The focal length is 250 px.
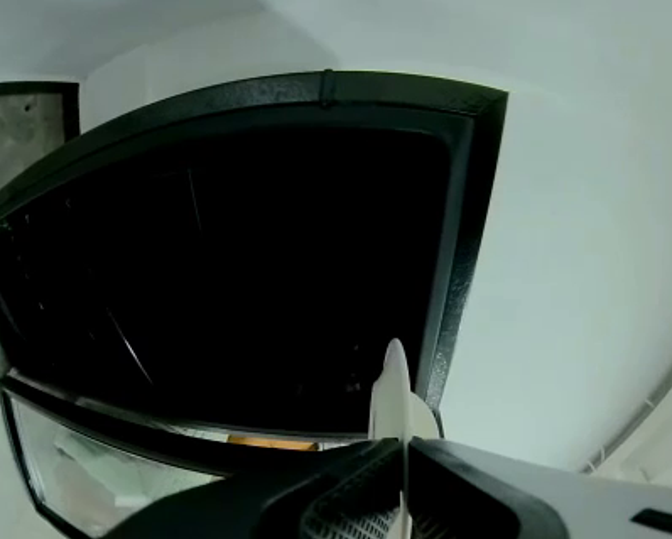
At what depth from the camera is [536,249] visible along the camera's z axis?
2.037ft

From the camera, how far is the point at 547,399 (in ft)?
2.646

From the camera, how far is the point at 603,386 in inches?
28.83

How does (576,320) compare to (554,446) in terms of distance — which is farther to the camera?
(554,446)

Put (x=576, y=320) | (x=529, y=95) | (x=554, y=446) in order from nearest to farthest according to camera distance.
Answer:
1. (x=529, y=95)
2. (x=576, y=320)
3. (x=554, y=446)

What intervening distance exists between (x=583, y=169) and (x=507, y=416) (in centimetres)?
107.0

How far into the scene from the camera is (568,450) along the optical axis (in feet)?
3.026

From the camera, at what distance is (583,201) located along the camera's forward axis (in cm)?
53.3

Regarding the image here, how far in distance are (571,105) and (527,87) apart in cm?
14.0

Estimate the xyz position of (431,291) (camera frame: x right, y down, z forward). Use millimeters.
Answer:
(74, 16, 189)

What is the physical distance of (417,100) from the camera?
0.462ft

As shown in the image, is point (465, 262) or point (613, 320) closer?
point (465, 262)

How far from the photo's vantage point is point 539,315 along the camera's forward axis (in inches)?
27.18

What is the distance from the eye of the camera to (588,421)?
823 millimetres

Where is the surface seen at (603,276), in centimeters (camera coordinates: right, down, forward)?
(91.3, -1.6, 58.7)

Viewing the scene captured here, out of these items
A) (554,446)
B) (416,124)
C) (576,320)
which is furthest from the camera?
(554,446)

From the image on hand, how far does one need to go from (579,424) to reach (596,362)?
532 millimetres

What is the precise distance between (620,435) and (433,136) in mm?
2243

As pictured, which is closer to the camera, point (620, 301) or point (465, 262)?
point (465, 262)

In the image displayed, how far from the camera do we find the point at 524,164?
54.6 centimetres

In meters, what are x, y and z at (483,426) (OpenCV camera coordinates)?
(0.668, 0.735, 0.913)

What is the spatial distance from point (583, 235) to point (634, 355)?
820 mm

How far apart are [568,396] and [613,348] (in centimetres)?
32.0
